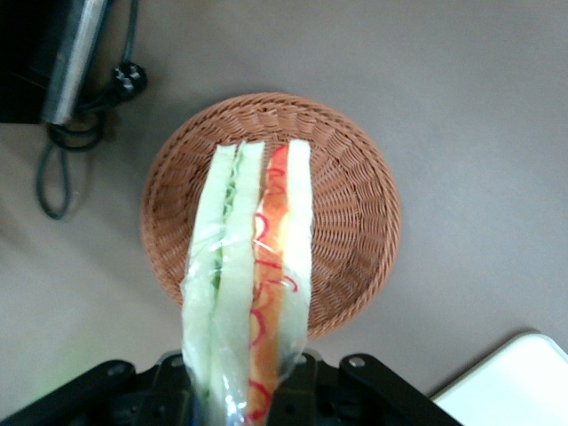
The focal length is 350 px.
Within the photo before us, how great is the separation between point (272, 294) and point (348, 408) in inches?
1.65

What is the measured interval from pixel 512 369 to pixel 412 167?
1.036 feet

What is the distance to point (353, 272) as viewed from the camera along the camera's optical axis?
1.405ft

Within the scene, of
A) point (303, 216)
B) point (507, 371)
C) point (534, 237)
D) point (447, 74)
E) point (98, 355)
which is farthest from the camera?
point (98, 355)

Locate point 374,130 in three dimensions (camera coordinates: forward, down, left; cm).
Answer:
(41.0, -10.3, -10.5)

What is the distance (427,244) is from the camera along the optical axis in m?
0.439

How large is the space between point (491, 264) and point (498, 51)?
0.254 metres

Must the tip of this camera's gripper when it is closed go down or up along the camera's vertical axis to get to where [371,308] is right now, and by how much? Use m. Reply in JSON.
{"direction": "down", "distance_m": 0.070}

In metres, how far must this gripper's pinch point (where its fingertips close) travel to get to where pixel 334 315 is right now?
0.276

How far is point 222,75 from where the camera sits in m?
0.406

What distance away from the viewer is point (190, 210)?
0.431 meters

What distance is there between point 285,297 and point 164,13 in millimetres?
405

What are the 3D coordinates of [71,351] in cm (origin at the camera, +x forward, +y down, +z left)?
(51.0, 19.9, 32.0)

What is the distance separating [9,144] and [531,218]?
2.190 feet

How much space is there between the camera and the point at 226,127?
1.261ft

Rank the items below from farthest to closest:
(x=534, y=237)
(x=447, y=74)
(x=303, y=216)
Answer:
(x=534, y=237) → (x=447, y=74) → (x=303, y=216)

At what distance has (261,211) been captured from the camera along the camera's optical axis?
5.28 inches

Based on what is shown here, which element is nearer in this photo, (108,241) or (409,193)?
(409,193)

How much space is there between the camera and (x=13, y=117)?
374mm

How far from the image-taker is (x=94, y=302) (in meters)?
0.488

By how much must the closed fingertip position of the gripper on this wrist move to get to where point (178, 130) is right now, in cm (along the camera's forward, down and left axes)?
(20.2, -14.5, 10.2)

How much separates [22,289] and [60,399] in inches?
20.06

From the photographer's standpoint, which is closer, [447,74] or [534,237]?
[447,74]

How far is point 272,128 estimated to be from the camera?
1.306 feet

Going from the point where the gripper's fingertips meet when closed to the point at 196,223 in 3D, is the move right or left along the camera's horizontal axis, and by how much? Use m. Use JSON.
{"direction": "left", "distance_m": 0.023}

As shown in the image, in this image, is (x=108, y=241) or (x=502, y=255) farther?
(x=108, y=241)

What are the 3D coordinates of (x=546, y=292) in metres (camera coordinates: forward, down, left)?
(0.444, 0.097, -0.337)
